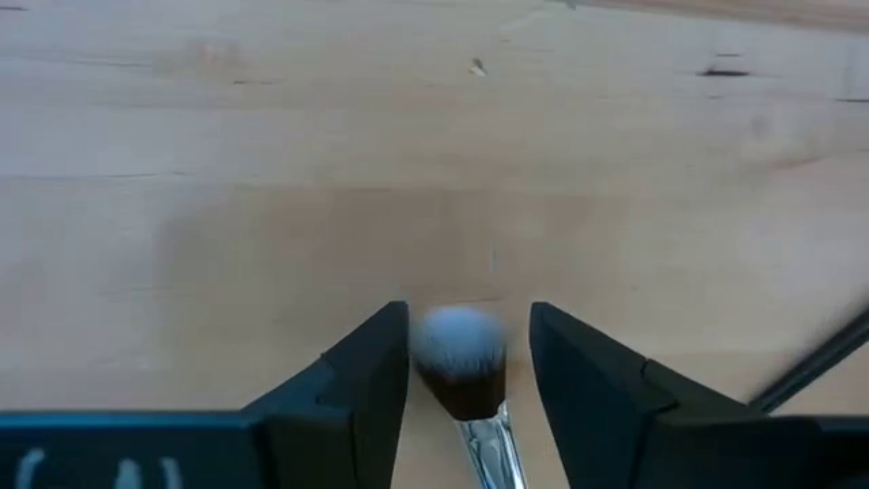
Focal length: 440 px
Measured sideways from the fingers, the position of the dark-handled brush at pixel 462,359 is 0.4 cm to the left.
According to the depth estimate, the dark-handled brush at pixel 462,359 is 10.4 cm from the camera.
